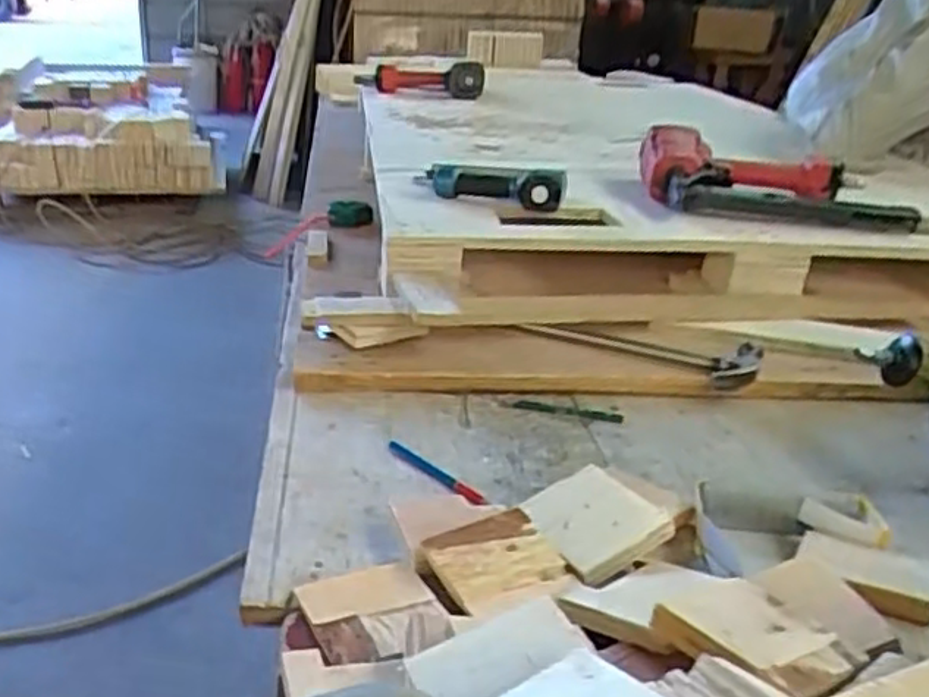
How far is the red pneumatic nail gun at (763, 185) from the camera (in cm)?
120.7
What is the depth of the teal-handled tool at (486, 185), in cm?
119.1
